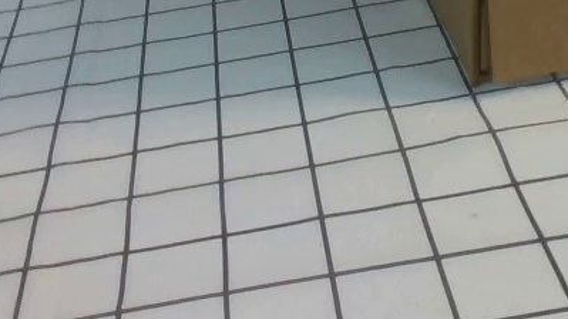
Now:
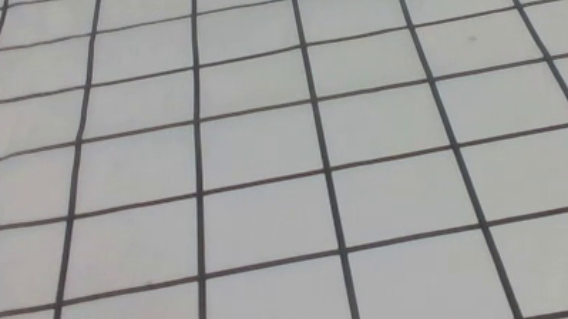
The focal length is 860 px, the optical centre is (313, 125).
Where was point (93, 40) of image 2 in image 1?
[130, 204]
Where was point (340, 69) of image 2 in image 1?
[356, 242]
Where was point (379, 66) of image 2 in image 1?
[390, 241]
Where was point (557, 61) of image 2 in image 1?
[550, 243]
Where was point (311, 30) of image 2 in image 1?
[328, 201]
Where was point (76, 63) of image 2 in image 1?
[115, 228]
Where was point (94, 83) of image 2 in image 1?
[132, 249]
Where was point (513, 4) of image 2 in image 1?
[510, 182]
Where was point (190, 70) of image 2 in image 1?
[218, 239]
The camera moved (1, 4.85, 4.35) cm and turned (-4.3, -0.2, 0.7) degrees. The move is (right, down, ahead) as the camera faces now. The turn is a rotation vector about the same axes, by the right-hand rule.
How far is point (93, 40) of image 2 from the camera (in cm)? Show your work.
Same point in image 1: (130, 204)
Lens distortion: small
Without the rotation = (130, 204) rotated by (4.3, 0.2, -0.7) degrees = (134, 141)
Parallax in y = 141 - 40 = 101 px
Pixels from centre = 141 - 125 = 16 px
Depth = (focal length * move down - pixels from centre * move ahead) / parallax = (860 * 4.85 - 16 * 4.35) / 101 = (4171 - 69.6) / 101 = 4101.4 / 101 = 40.6 cm
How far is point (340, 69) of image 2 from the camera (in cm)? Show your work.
Same point in image 1: (356, 242)
Lens distortion: small
Without the rotation = (356, 242) rotated by (4.3, 0.2, -0.7) degrees = (360, 176)
Parallax in y = 176 - 69 = 107 px
Pixels from centre = 176 - 125 = 51 px
Depth = (focal length * move down - pixels from centre * move ahead) / parallax = (860 * 4.85 - 51 * 4.35) / 107 = (4171 - 221.85) / 107 = 3949.15 / 107 = 36.9 cm
